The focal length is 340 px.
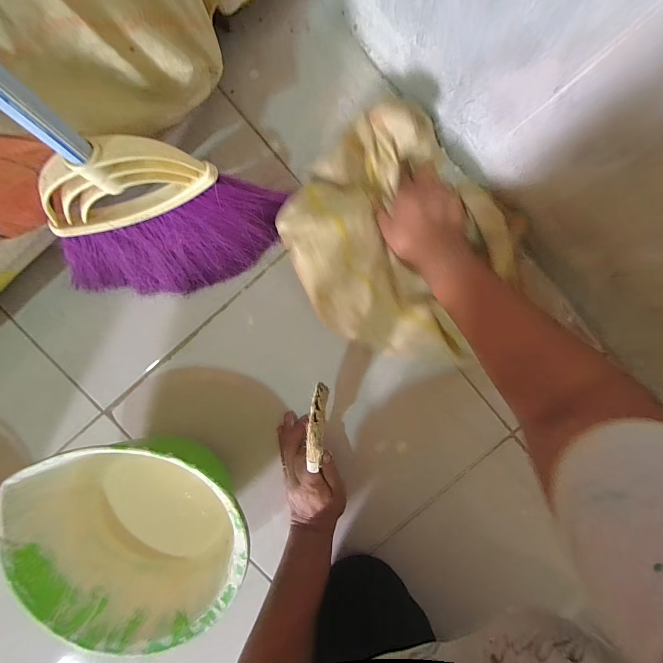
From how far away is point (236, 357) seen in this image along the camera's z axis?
483mm

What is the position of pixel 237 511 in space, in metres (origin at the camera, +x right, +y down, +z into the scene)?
(-0.098, 0.188, 0.369)

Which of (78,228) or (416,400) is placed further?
(416,400)

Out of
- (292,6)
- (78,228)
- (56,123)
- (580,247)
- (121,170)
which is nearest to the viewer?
(56,123)

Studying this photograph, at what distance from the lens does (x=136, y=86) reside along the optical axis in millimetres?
289

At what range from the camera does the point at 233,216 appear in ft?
1.261

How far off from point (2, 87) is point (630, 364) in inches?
26.54

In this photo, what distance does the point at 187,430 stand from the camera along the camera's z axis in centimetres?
50.6

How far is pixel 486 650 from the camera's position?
27.4 centimetres

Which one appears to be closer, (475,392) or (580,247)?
(580,247)

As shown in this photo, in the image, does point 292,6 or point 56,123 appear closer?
point 56,123

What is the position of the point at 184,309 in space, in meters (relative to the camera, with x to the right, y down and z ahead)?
(-0.196, -0.031, 0.459)

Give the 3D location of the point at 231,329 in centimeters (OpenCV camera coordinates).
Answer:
(-13.7, -0.4, 47.1)

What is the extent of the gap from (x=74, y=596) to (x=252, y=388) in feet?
0.953

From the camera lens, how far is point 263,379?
48.3cm

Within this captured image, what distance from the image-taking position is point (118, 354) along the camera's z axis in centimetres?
47.7

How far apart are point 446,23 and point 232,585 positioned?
1.984ft

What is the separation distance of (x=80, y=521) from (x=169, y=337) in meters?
0.237

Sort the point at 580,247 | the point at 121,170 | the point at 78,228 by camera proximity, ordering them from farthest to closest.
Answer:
1. the point at 580,247
2. the point at 78,228
3. the point at 121,170

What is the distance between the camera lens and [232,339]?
476 mm

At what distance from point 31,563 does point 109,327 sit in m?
0.268

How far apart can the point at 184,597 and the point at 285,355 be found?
315mm

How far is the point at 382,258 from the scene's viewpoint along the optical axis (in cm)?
42.6
